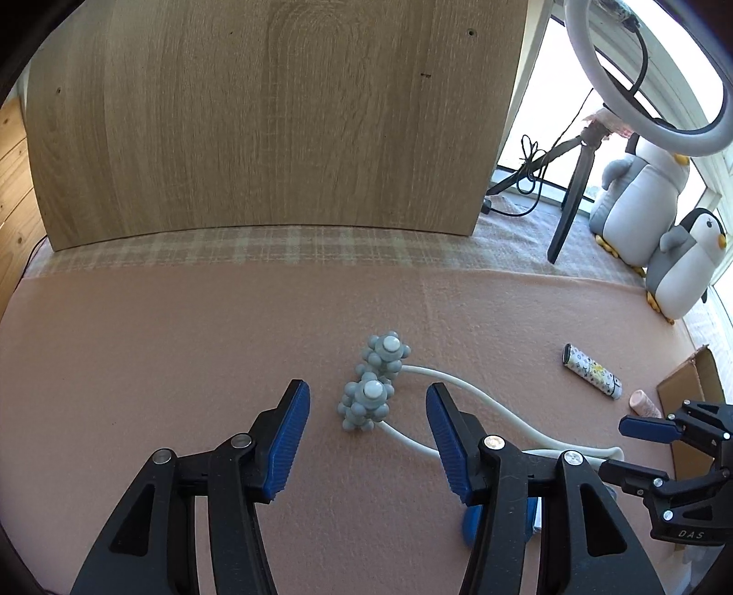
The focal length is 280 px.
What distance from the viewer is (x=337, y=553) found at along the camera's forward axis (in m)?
0.109

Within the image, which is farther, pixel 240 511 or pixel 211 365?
pixel 211 365

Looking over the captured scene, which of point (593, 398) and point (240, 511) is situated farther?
point (593, 398)

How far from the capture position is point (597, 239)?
14.06 inches

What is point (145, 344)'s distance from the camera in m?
0.159

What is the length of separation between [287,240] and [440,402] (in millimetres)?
196

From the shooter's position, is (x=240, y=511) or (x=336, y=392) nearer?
(x=240, y=511)

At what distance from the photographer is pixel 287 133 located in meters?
0.188

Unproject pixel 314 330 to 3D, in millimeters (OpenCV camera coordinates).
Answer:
(-36, 13, 189)

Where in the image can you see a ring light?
(642, 73)

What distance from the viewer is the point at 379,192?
0.779 ft

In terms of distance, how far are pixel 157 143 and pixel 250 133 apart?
0.301 ft

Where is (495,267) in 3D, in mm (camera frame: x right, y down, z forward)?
(127, -44, 259)

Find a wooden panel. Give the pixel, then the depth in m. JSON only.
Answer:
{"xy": [275, 115], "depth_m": 0.175}

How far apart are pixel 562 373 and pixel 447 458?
18.0cm

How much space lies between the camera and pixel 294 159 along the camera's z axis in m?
0.205

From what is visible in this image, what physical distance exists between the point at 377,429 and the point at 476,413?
0.067 m

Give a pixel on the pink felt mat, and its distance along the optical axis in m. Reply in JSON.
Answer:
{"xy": [183, 343], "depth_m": 0.167}

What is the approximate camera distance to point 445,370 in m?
0.185

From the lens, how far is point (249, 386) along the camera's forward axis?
15.9 cm
